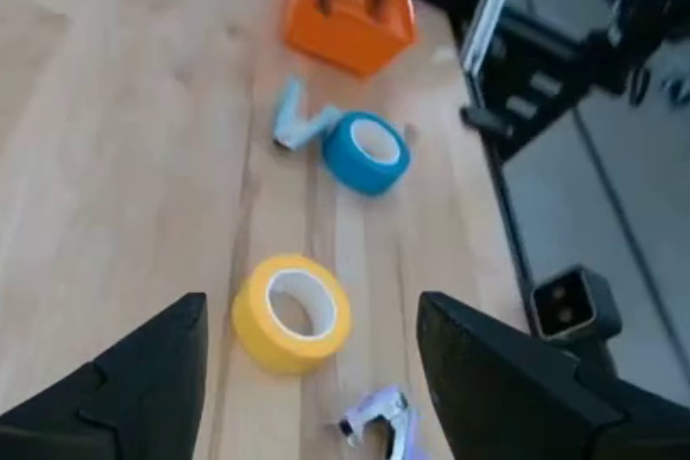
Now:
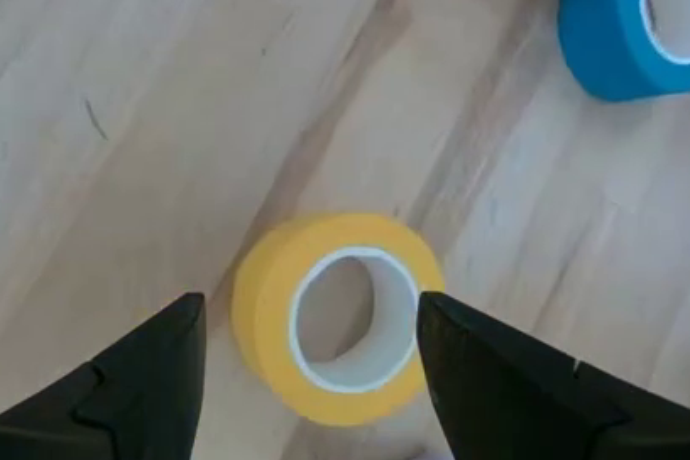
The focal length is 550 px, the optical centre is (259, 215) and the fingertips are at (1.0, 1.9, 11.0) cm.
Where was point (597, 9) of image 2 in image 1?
[342, 155]
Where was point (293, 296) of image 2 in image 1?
[264, 295]
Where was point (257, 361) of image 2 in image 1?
[260, 332]
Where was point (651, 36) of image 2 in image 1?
[370, 157]
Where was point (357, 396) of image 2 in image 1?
[320, 340]
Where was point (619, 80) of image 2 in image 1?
[369, 180]
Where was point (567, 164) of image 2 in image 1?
[370, 227]
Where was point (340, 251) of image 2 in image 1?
[280, 272]
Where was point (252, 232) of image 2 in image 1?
[231, 289]
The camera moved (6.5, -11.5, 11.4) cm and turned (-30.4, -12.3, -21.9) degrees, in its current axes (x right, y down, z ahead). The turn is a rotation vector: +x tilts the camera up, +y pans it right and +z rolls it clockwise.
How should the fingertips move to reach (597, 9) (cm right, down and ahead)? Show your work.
In image 1: (342, 155)
Lens distortion: small
With the camera's turn undone = (342, 155) rotated by (30.4, 12.3, 21.9) degrees = (591, -125)
Parallax in y = -125 - 9 = -134 px
Pixels from centre = -125 - 215 = -340 px
Depth = (focal length * move down - pixels from centre * move ahead) / parallax = (550 * (-11.5) - (-340) * 11.4) / (-134) = (-6325 - (-3876)) / (-134) = -2449 / (-134) = 18.3 cm
Right of the camera ~ 11.5 cm
Down from the camera ~ -6.9 cm
Offset = (right, down, depth) - fingertips = (11.5, -6.9, 18.3) - (1.0, 1.9, 11.0) = (10.5, -8.8, 7.3) cm
Between the fingers? no
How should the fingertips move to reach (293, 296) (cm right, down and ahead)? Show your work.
In image 1: (264, 295)
Lens distortion: small
With the camera's turn undone = (264, 295) rotated by (30.4, 12.3, 21.9) degrees = (415, 17)
Parallax in y = 17 - 296 = -279 px
Pixels from centre = 17 - 215 = -198 px
Depth = (focal length * move down - pixels from centre * move ahead) / parallax = (550 * (-11.5) - (-198) * 11.4) / (-279) = (-6325 - (-2257.2)) / (-279) = -4067.8 / (-279) = 14.6 cm
Right of the camera = (x - centre x) * depth / focal length = (293 - 259) * 14.6 / 550 = 0.9 cm
Down from the camera = (y - centre y) * depth / focal length = (296 - 215) * 14.6 / 550 = 2.2 cm
Offset = (right, down, depth) - fingertips = (0.9, 2.2, 14.6) - (1.0, 1.9, 11.0) = (-0.1, 0.3, 3.6) cm
Between the fingers? no
